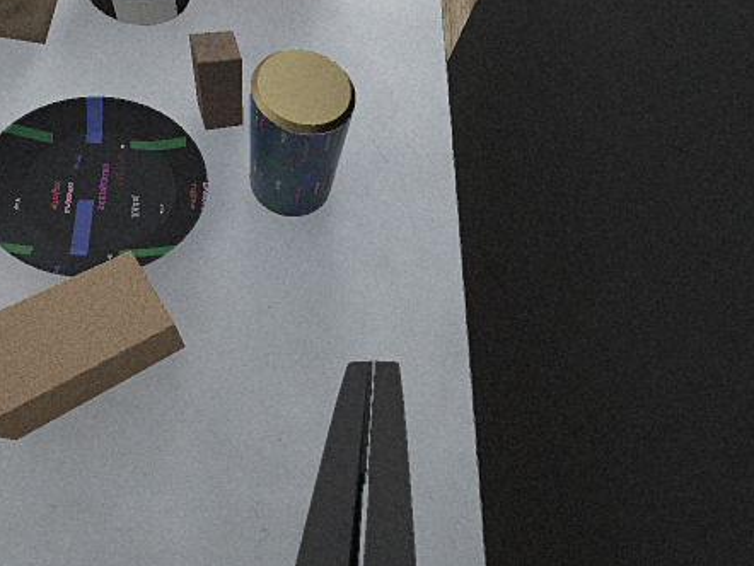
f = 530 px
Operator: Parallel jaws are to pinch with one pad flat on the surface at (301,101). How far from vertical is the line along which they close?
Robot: 0 deg
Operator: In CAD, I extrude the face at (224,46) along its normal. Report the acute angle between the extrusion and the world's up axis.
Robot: 0 deg
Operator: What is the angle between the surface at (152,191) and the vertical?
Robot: 90 deg
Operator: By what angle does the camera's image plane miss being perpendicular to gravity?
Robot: 24 deg
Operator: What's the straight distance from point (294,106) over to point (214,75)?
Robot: 0.10 metres
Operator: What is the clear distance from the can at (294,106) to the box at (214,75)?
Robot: 0.03 metres
